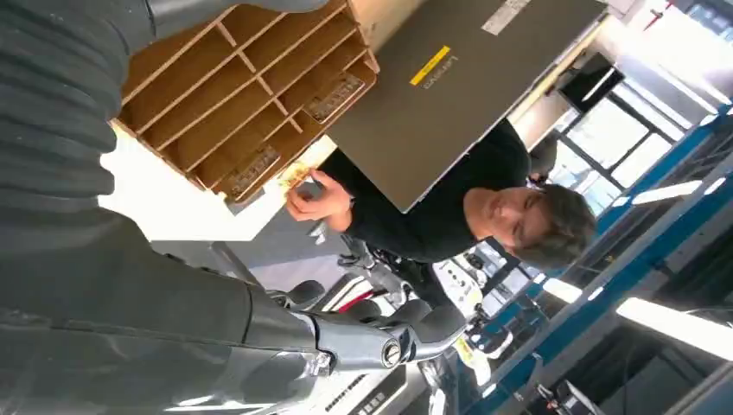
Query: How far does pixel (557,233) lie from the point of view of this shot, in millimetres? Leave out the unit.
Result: 828
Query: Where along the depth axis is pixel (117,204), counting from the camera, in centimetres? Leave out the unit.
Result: 45.8
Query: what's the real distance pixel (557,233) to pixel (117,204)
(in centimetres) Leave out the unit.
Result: 82.2
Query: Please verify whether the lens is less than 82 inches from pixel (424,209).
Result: yep
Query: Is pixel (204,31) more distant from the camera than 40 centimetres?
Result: nope
